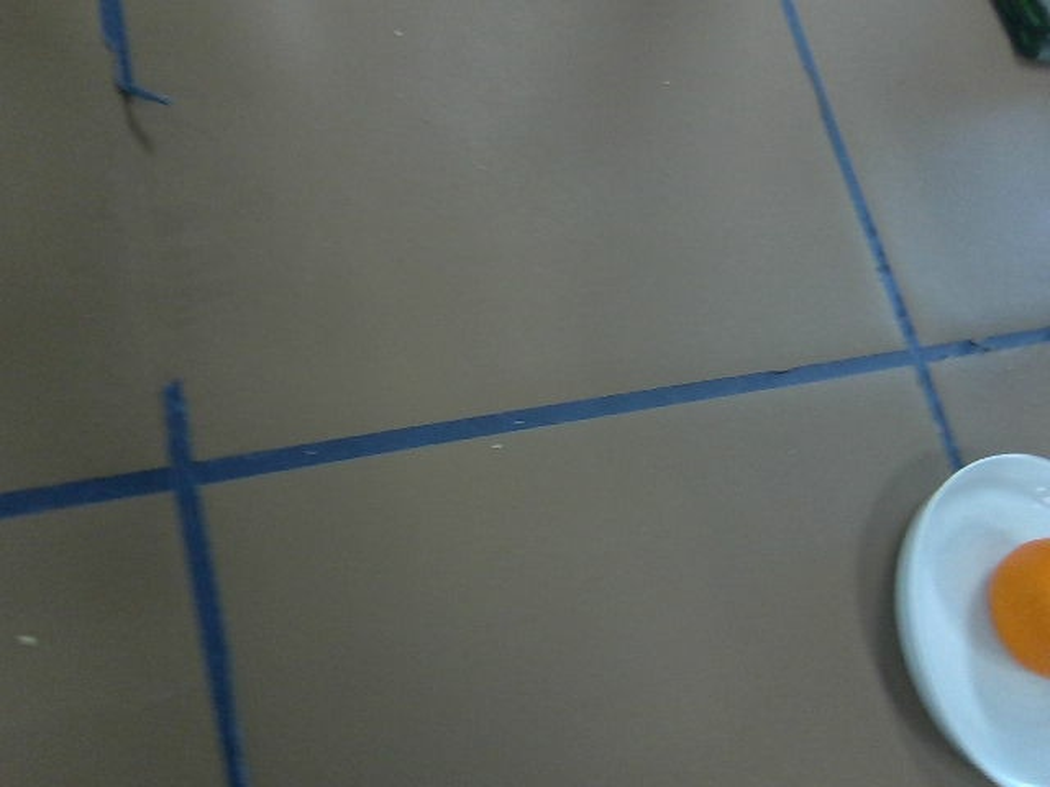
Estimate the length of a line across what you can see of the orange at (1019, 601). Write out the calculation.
True span ≈ 6.2 cm
Edges: (1019, 546), (1019, 663)
Apparent span = 663 − 546 = 117 px
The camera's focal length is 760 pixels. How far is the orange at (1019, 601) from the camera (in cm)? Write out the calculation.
Depth = focal length × true span ÷ apparent span = 760 × 6.2 ÷ 117 = 40.3 cm
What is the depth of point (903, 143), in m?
0.492
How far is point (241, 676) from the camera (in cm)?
30.6
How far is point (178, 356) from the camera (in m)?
0.331
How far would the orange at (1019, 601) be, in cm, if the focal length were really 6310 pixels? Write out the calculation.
Depth = focal length × true span ÷ apparent span = 6310 × 6.2 ÷ 117 = 334.4 cm
